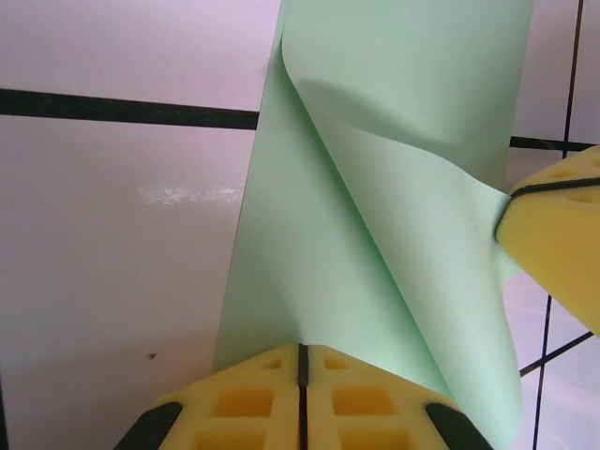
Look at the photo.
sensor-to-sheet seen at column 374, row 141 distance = 7.9 centimeters
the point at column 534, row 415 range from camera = 17.8 centimeters
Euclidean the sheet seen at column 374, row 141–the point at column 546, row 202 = 4.7 centimeters
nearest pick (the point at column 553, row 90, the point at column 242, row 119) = The point at column 242, row 119
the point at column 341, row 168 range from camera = 8.7 centimeters
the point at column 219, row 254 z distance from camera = 8.1 centimeters
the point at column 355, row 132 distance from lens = 8.0 centimeters
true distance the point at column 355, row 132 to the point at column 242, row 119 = 2.5 centimeters
